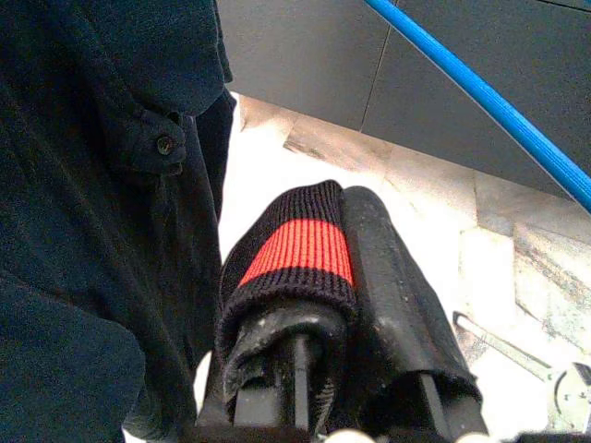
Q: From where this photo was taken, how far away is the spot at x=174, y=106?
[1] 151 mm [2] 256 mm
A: 1
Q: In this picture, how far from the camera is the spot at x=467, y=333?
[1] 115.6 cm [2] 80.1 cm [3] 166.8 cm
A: 2
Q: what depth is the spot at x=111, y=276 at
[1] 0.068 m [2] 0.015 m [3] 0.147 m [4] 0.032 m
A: 3
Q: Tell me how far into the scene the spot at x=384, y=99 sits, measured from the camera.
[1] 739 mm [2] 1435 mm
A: 1
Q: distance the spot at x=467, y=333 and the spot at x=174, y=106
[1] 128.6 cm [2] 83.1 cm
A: 2
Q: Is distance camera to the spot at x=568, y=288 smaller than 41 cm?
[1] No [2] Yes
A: 1
